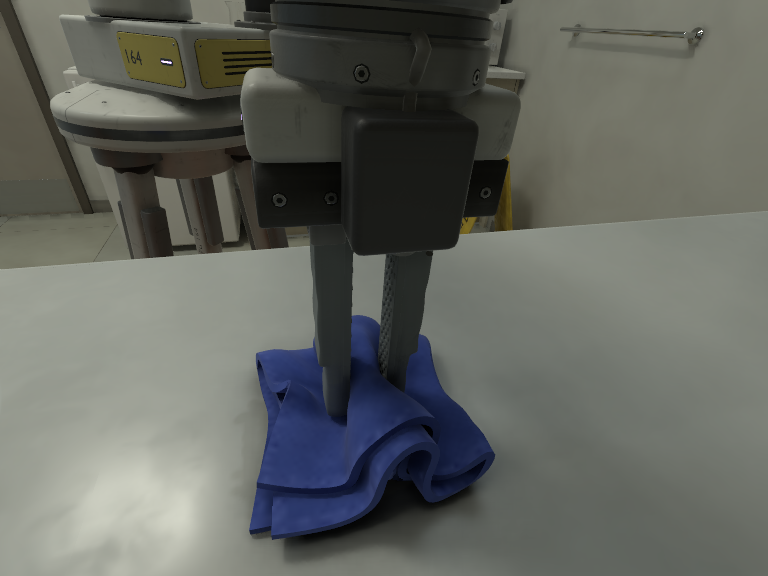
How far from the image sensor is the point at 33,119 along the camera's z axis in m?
2.045

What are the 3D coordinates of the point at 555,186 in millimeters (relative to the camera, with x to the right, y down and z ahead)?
(852, -504, 1899)

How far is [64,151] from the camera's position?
2151 mm

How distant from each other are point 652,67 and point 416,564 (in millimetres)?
1787

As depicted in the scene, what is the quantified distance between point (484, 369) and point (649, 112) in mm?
1625

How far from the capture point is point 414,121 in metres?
0.089

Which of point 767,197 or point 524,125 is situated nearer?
point 767,197

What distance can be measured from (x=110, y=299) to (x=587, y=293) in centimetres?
36.9

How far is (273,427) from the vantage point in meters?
0.193

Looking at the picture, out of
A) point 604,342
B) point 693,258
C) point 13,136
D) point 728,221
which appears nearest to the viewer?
point 604,342

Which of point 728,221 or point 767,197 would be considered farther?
point 767,197

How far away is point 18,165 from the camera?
84.26 inches

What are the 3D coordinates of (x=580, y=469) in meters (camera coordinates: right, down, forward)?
(0.097, 0.089, 0.188)

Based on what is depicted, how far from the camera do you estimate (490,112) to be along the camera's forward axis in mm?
113

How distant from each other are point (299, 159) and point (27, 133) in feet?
9.361

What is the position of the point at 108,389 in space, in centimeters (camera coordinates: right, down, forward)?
(-15.2, 5.6, 21.0)

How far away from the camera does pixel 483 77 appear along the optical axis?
0.347ft

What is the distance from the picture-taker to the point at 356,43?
0.285 feet

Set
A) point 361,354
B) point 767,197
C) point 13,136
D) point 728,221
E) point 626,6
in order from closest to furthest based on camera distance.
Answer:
point 361,354
point 728,221
point 767,197
point 626,6
point 13,136

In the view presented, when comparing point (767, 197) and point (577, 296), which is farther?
point (767, 197)

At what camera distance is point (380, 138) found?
88 mm

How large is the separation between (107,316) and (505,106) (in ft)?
0.909

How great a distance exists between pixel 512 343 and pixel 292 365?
0.485 ft
